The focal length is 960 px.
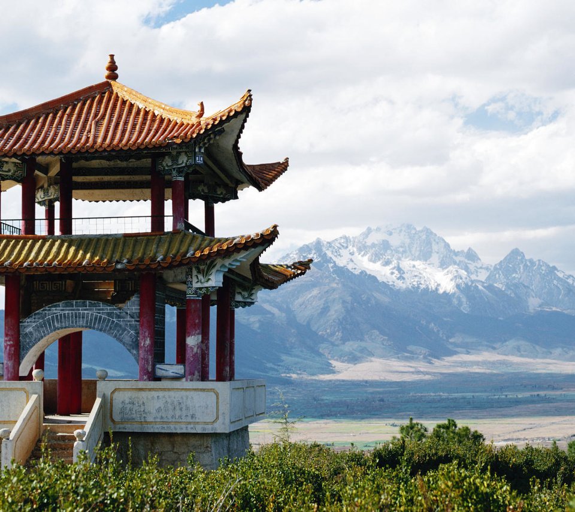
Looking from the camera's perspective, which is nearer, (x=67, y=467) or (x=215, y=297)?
(x=67, y=467)

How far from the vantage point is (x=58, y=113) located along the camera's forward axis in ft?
98.7

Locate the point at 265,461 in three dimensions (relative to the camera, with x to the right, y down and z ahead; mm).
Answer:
(-606, 5534, 25922)

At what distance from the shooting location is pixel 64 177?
30.0 meters

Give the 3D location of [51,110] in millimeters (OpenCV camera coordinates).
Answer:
(-7420, -4591, 30250)

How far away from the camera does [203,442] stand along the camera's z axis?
26469mm

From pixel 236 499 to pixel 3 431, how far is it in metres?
6.69

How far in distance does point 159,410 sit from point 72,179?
8.91 metres

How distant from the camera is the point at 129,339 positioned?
90.3 ft

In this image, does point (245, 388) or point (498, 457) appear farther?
point (498, 457)

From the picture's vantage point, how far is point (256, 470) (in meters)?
23.7

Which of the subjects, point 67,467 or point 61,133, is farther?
point 61,133

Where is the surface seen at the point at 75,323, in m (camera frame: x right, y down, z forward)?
(-6.15, 1.96, 27.89)

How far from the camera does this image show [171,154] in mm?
28641

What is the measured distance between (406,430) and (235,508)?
4227cm

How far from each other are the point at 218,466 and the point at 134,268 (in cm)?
588

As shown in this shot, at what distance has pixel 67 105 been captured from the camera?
3064cm

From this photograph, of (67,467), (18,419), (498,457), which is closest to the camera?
(67,467)

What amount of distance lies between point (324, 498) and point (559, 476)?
80.9 feet

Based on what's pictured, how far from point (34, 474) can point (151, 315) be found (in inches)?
376

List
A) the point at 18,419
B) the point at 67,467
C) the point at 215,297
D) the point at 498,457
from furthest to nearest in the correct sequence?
the point at 498,457, the point at 215,297, the point at 18,419, the point at 67,467

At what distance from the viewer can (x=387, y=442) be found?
46031mm

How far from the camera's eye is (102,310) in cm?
2769
